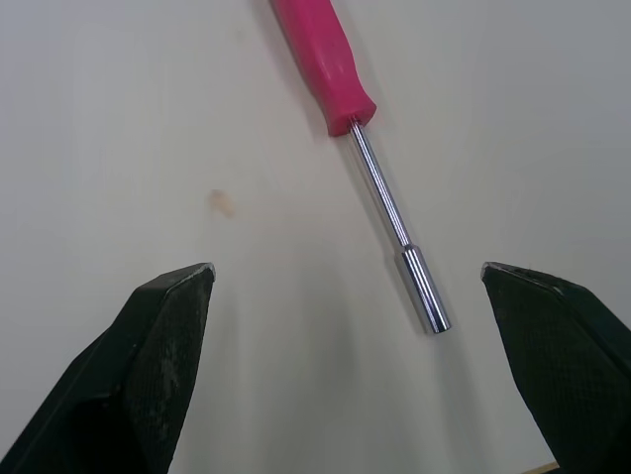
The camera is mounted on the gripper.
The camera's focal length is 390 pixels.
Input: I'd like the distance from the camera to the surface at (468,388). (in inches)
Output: 5.7
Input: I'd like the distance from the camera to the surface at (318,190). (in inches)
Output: 6.2
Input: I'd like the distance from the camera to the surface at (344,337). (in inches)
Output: 5.6
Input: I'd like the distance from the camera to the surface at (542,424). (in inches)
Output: 3.0
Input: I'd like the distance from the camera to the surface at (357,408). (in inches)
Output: 5.4
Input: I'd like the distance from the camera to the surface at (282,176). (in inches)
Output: 6.1
